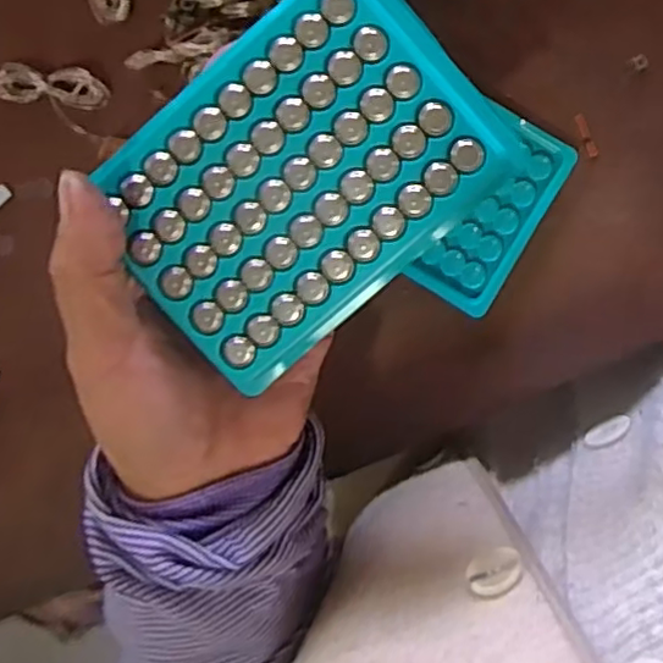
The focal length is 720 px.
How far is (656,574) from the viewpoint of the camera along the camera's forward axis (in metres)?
0.272

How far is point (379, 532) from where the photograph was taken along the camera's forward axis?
14.05 inches

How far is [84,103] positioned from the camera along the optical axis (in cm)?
38.3

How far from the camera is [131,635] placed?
33.3 cm

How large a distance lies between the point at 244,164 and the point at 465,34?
0.146 metres

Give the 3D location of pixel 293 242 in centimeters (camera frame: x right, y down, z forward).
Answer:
(-1.1, -3.2, 25.3)

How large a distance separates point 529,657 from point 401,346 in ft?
0.499

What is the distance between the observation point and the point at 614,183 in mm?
331

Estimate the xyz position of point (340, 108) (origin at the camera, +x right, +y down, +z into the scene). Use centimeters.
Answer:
(0.3, -7.3, 23.1)

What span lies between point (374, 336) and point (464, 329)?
46 mm

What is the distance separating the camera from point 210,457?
0.996ft

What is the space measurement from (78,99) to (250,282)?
0.603 ft

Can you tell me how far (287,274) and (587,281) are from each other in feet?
0.551

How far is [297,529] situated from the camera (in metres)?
0.327

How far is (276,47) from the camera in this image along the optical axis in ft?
0.756

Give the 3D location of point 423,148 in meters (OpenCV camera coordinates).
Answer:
(0.030, -0.060, 0.228)

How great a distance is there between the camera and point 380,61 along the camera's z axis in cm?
22.1

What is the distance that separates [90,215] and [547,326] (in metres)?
0.215
